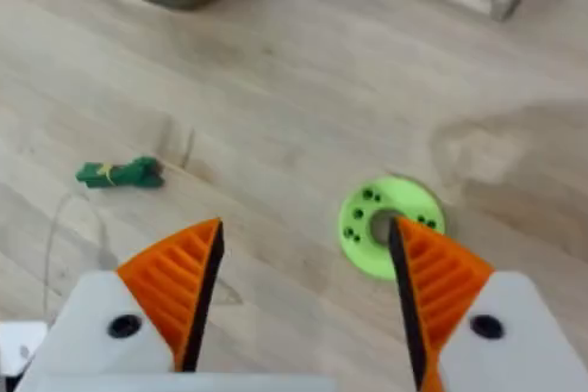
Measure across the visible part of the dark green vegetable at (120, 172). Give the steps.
Real size ≈ 9.8 cm
Edges: (76, 172), (161, 172)
Size in the image = 161 - 76 = 85 px
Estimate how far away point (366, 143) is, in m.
0.39
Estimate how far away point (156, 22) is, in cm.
45.9
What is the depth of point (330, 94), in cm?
39.6
